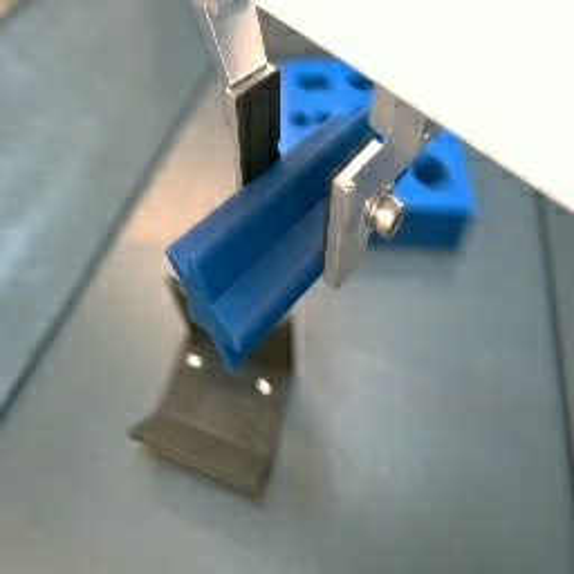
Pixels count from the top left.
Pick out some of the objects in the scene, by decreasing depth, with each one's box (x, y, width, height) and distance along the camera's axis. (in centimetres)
1. blue block with holes: [280, 58, 195, 191], 38.7 cm
2. black metal bracket: [130, 280, 161, 216], 33.1 cm
3. blue block with holes: [168, 112, 209, 258], 13.2 cm

